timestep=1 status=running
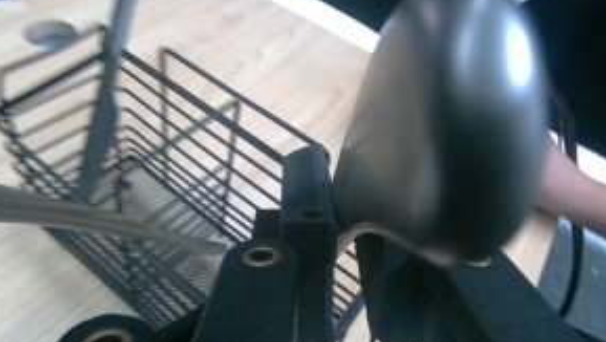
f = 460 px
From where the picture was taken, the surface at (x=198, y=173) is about 0.376 m away.
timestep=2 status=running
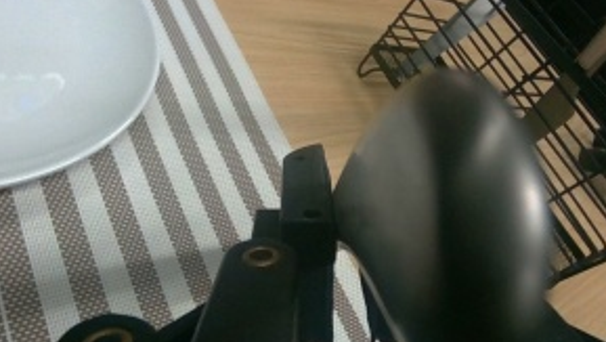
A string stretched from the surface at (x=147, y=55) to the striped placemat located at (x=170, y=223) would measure 0.092 m.
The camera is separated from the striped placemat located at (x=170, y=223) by 0.212 m.
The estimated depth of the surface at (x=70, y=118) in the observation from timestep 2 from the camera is 0.206 m.
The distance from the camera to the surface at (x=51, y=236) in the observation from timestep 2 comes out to 0.182 m.
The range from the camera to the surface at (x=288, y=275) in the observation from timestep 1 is 0.070 m.
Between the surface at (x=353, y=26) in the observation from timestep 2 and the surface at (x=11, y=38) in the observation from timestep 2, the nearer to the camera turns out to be the surface at (x=11, y=38) in the observation from timestep 2.
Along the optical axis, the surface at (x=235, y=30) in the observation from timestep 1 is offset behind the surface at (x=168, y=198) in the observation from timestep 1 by 0.171 m.
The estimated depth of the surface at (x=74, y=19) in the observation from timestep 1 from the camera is 0.479 m.
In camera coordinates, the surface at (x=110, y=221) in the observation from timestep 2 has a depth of 0.198 m.
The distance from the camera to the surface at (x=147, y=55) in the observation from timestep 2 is 0.239 m.
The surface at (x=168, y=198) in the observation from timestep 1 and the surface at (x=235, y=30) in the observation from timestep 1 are 0.253 m apart.
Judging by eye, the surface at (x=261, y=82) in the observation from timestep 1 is 0.471 m from the camera.
